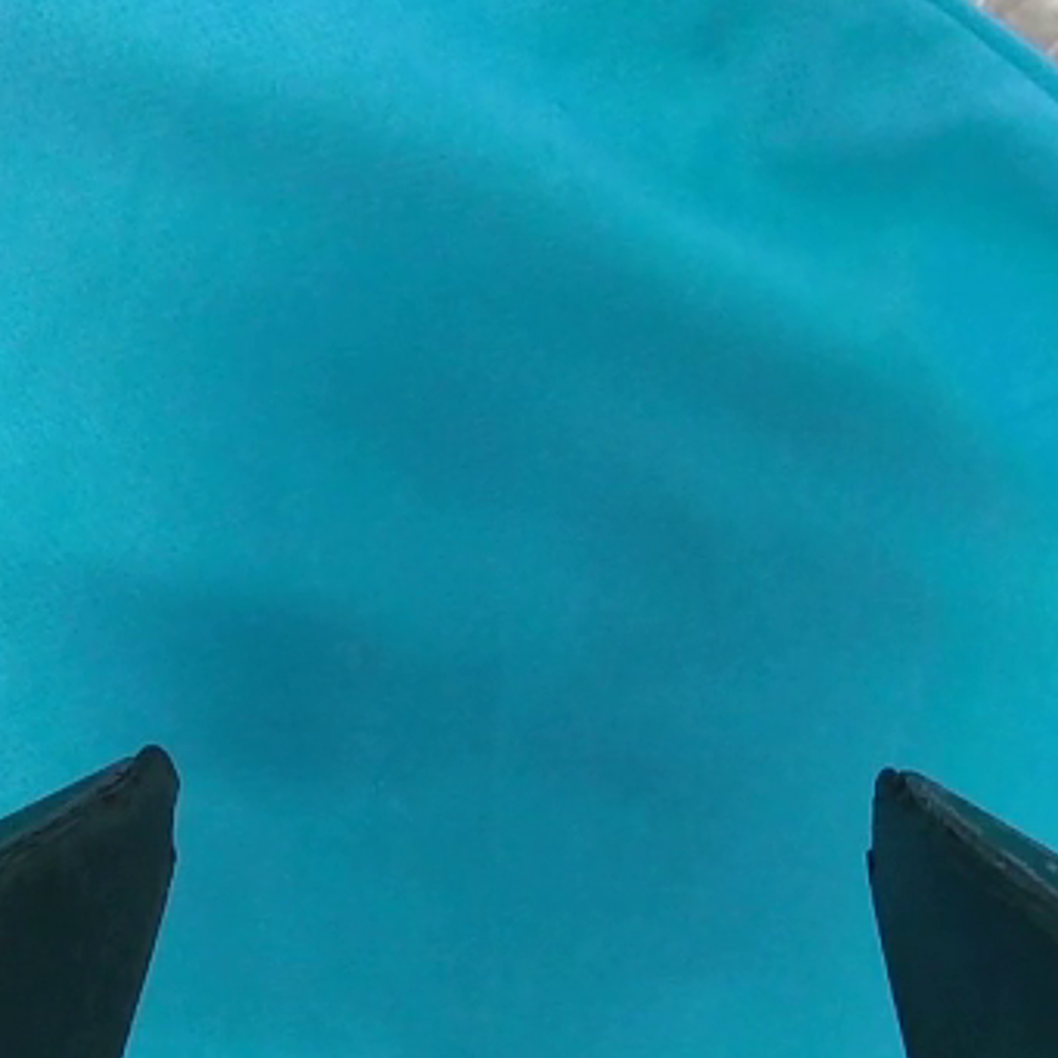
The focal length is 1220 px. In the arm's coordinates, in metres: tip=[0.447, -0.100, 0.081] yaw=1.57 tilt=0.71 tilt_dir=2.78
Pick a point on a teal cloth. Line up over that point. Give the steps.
Teal cloth: pixel (547, 383)
Where the gripper would land: (427, 669)
Gap right in the image: about 0.020 m
Gap up in the image: about 0.048 m
Image right, in the arm's axes = (cos(yaw), sin(yaw)) = (cos(1.57), sin(1.57)) = (0.001, 1.000)
Image up, in the arm's axes = (-sin(yaw), cos(yaw)) = (-1.000, 0.001)
Move = gap right * image right + gap up * image up = 0.020 * (0.001, 1.000) + 0.048 * (-1.000, 0.001) = (-0.048, 0.020) m
Goal = tip + move = (0.447, -0.100) + (-0.048, 0.020) = (0.399, -0.080) m
Distance to move = sqrt((-0.048)^2 + 0.020^2) = 0.052 m
Lined up before moving (within 0.02 m)? 0.052 >= 0.02, so no
